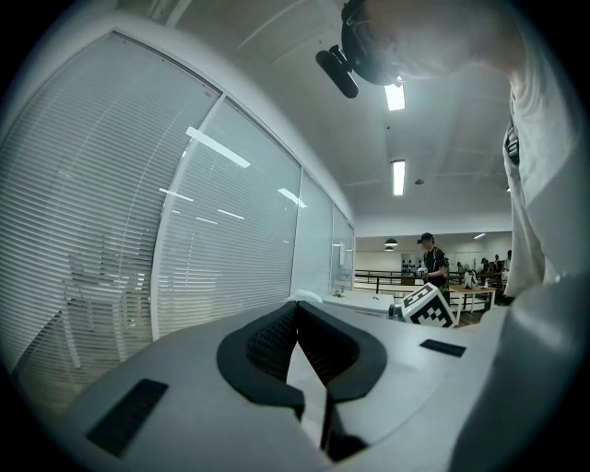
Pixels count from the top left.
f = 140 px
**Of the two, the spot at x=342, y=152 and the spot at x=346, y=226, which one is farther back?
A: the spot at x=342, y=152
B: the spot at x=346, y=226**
B: the spot at x=346, y=226

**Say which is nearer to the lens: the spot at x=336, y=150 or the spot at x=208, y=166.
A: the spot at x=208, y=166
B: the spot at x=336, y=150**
A: the spot at x=208, y=166

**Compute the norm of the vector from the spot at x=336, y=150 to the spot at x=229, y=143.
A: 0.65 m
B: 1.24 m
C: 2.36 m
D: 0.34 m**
C: 2.36 m

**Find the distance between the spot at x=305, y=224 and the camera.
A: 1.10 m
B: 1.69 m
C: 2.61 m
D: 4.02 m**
B: 1.69 m

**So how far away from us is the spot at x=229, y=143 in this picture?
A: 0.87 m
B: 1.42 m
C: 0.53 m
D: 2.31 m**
A: 0.87 m

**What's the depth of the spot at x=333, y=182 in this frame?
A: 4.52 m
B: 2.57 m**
B: 2.57 m

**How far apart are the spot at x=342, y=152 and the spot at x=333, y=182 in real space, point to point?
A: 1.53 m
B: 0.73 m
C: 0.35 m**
B: 0.73 m

